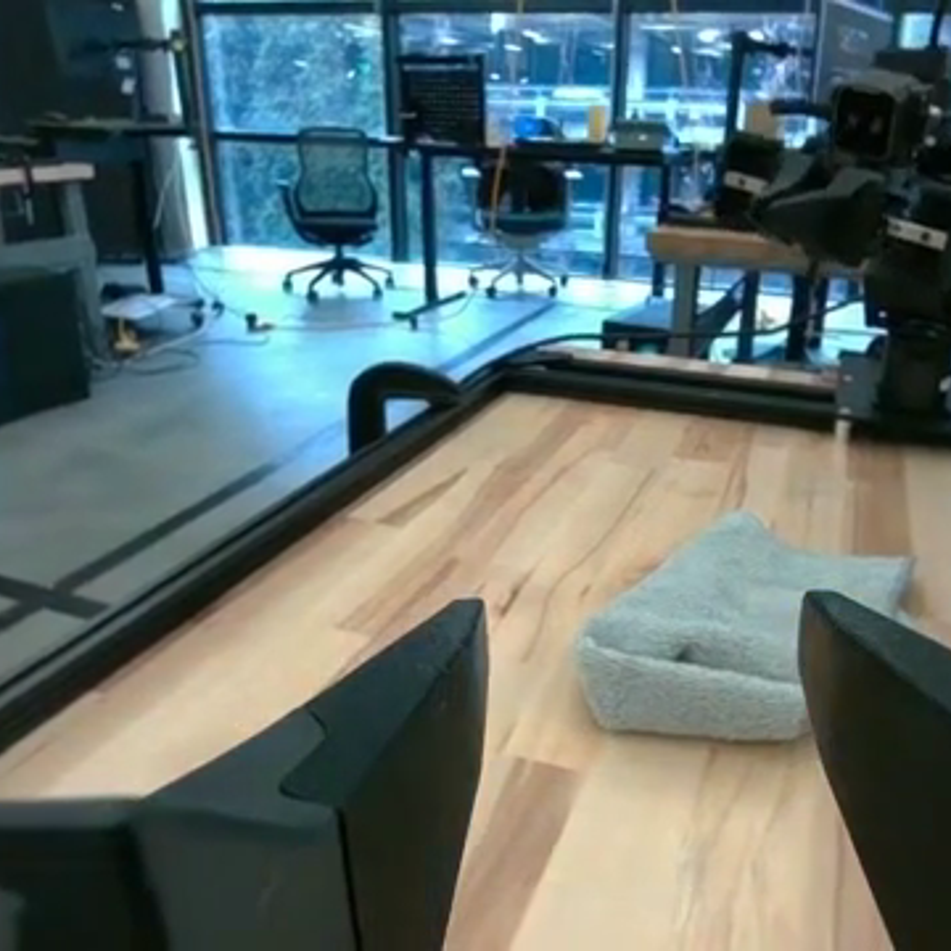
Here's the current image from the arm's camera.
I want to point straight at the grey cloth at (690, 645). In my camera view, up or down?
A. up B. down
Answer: B
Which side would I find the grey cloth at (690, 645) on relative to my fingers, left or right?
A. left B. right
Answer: B
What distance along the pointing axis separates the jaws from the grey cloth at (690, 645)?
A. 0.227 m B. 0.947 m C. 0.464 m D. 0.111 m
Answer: A
